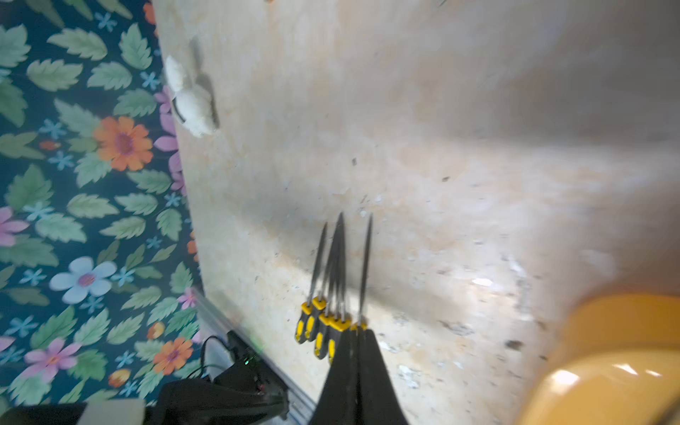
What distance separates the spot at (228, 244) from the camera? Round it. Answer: I'd say 17 in.
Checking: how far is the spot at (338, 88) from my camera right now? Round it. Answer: Somewhere near 9 in.
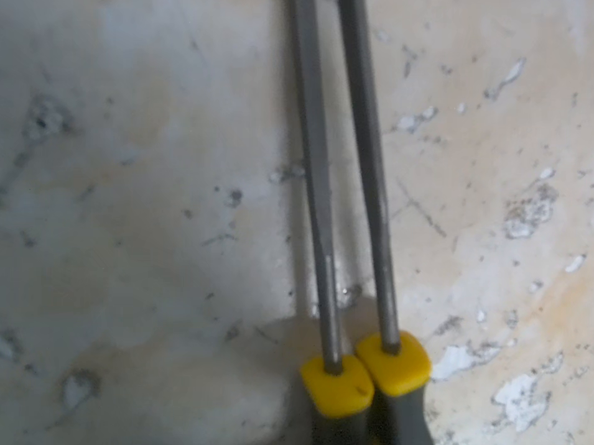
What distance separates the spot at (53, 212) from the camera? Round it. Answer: I'd say 3 in.
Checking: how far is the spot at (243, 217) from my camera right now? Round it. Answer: Somewhere near 3 in.
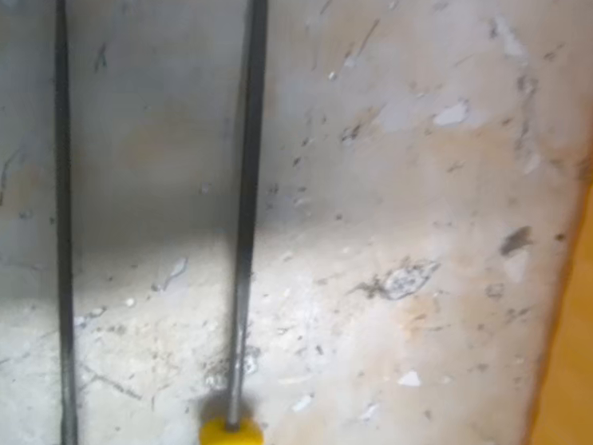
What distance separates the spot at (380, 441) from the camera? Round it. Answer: I'd say 7 in.
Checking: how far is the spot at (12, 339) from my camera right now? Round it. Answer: Somewhere near 5 in.
